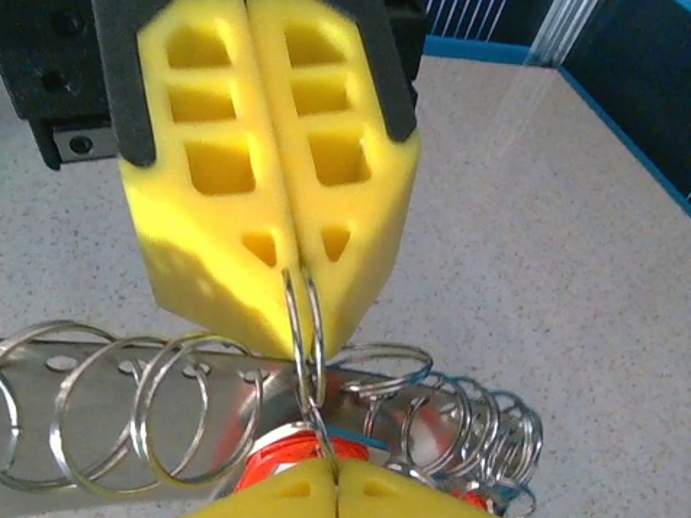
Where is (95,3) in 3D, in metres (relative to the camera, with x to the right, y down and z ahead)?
(-0.043, -0.044, 0.097)

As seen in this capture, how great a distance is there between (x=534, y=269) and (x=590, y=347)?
84 millimetres

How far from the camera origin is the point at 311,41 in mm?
106

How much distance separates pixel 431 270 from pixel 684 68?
461 millimetres

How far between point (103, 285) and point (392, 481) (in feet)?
1.12

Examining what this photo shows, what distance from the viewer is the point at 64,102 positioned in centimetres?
13.2

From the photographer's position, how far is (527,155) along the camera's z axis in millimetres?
634

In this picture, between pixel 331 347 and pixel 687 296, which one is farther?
pixel 687 296

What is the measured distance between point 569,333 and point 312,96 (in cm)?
41.1

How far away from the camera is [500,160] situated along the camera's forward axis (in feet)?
2.01

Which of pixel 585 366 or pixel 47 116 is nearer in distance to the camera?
pixel 47 116

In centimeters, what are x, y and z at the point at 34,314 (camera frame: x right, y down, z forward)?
(-19.5, 3.5, 34.8)

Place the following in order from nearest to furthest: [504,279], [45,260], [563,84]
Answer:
[45,260] → [504,279] → [563,84]

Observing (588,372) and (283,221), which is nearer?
(283,221)

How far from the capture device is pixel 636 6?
0.75 metres

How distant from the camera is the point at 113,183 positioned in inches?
17.49

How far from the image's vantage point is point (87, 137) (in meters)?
0.15

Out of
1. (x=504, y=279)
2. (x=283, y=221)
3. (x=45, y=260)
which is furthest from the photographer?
(x=504, y=279)

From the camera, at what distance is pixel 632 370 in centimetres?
44.5

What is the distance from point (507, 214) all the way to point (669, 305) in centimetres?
16.5

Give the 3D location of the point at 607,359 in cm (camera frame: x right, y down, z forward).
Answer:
(20.5, 7.9, 44.7)

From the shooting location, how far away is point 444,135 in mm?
620

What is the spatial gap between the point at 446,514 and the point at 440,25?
83.5 cm
